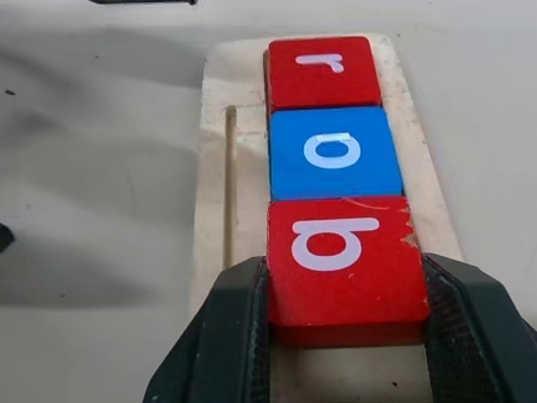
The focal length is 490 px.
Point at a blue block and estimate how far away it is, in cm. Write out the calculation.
Pixel: (328, 152)
Edges: (269, 156), (393, 150)
Apparent span = sqrt((393 - 269)^2 + (156 - 150)^2) = 124 px
True span ≈ 3.1 cm
Distance from the camera = focal length * true span / apparent span = 490 * 3.1 / 124 = 12.2 cm
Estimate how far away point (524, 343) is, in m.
0.07
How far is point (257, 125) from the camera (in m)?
0.14
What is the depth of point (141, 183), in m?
0.13
